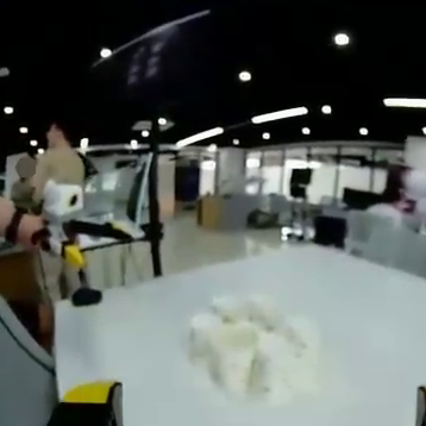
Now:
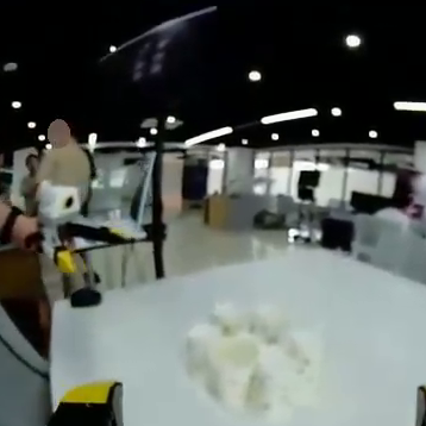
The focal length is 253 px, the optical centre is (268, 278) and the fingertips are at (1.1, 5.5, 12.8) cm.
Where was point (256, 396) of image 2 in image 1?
[257, 380]
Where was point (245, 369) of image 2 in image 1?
[246, 352]
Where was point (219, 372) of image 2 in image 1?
[221, 356]
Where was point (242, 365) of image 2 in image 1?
[243, 349]
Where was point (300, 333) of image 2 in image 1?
[297, 321]
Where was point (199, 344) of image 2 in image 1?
[201, 333]
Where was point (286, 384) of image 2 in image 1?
[285, 367]
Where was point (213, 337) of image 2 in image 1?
[215, 326]
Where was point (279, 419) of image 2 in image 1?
[278, 404]
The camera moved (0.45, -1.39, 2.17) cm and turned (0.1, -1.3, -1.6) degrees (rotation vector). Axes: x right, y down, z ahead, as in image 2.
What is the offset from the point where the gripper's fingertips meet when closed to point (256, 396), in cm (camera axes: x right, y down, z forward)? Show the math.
Match in image 1: (257, 380)
Lens distortion: too large to triangulate
Depth ≈ 31.1 cm
Right of the camera ≈ -1.6 cm
Down from the camera ≈ 15.9 cm
From the fingertips = (right, down, depth) − fingertips = (-1.6, 15.9, 31.1) − (1.1, 5.5, 12.8) = (-2.7, 10.4, 18.3) cm
Between the fingers? no
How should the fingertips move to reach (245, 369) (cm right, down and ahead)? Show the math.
Match in image 1: (246, 352)
Lens distortion: too large to triangulate
Depth ≈ 30.2 cm
Right of the camera ≈ -2.9 cm
Down from the camera ≈ 11.5 cm
From the fingertips = (right, down, depth) − fingertips = (-2.9, 11.5, 30.2) − (1.1, 5.5, 12.8) = (-4.0, 6.0, 17.4) cm
Between the fingers? no
